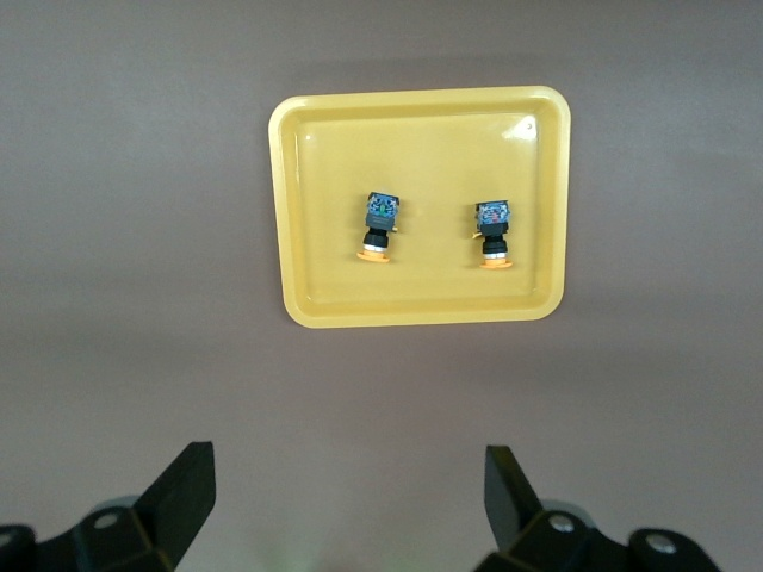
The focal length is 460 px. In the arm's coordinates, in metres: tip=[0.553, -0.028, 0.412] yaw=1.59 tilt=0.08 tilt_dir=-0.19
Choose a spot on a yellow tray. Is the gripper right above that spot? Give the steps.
Yellow tray: at (446, 149)
Spot straight below the gripper: (377, 271)
Offset right in the image: about 0.083 m
Offset up in the image: about 0.144 m
Image right, in the arm's axes = (cos(yaw), sin(yaw)) = (cos(1.59), sin(1.59)) = (-0.019, 1.000)
Image up, in the arm's axes = (-sin(yaw), cos(yaw)) = (-1.000, -0.019)
Move = offset right * image right + offset up * image up = 0.083 * (-0.019, 1.000) + 0.144 * (-1.000, -0.019) = (-0.146, 0.080) m
Target = tip + move = (0.553, -0.028) + (-0.146, 0.080) = (0.407, 0.052) m
Length of the move = sqrt((-0.146)^2 + 0.080^2) = 0.166 m
Lined up (within 0.02 m)? 0.166 >= 0.02, so no
